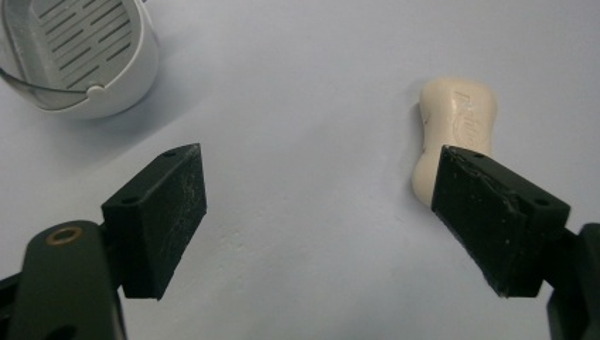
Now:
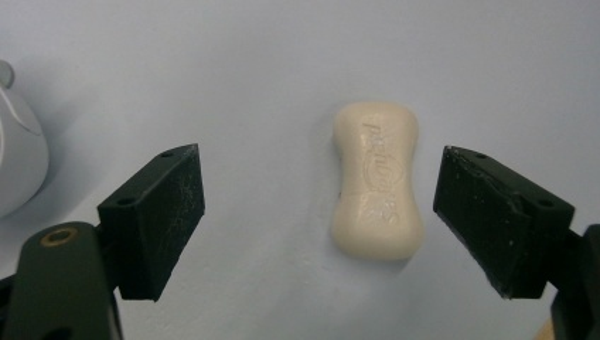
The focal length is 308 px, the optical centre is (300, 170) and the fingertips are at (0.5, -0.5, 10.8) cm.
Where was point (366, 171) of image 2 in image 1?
[455, 130]
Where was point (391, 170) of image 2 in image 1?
[477, 133]
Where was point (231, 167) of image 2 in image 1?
[318, 117]
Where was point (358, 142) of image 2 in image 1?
[449, 105]
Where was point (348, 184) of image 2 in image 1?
[436, 140]
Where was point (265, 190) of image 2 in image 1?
[348, 142]
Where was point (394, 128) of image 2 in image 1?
[481, 99]
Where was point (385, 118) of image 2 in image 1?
[474, 90]
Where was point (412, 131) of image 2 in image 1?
[494, 106]
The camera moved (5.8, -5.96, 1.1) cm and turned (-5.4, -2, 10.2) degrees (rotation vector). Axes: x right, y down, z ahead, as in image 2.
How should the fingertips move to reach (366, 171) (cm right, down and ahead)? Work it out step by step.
In image 1: (455, 130)
Lens distortion: small
Corrected for the turn = (455, 130) rotated by (5.4, 2, -10.2) degrees = (460, 70)
Disparity in y = 70 − 171 = -101 px
Pixels from centre = 70 − 170 = -100 px
Depth = (focal length × move down − pixels from centre × move ahead) / disparity = (308 × (-5.96) − (-100) × 1.1) / (-101) = (-1835.68 − (-110)) / (-101) = -1725.68 / (-101) = 17.1 cm
Right of the camera = (x − centre x) × depth / focal length = (366 − 300) × 17.1 / 308 = 3.7 cm
Down from the camera = (y − centre y) × depth / focal length = (171 − 170) × 17.1 / 308 = 0.1 cm
Offset = (right, down, depth) − fingertips = (3.7, 0.1, 17.1) − (0.5, -0.5, 10.8) = (3.2, 0.6, 6.3) cm
Would the fingertips close on that exact spot? no
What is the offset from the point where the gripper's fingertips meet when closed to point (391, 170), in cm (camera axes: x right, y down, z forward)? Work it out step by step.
In image 1: (477, 133)
Lens distortion: small
Corrected for the turn = (477, 133) rotated by (5.4, 2, -10.2) degrees = (483, 69)
Disparity in y = 69 − 170 = -101 px
Pixels from centre = 69 − 170 = -101 px
Depth = (focal length × move down − pixels from centre × move ahead) / disparity = (308 × (-5.96) − (-101) × 1.1) / (-101) = (-1835.68 − (-111.1)) / (-101) = -1724.58 / (-101) = 17.1 cm
Right of the camera = (x − centre x) × depth / focal length = (391 − 300) × 17.1 / 308 = 5.1 cm
Down from the camera = (y − centre y) × depth / focal length = (170 − 170) × 17.1 / 308 = 0.0 cm
Offset = (right, down, depth) − fingertips = (5.1, 0.0, 17.1) − (0.5, -0.5, 10.8) = (4.6, 0.5, 6.3) cm
Would the fingertips close on that exact spot? no
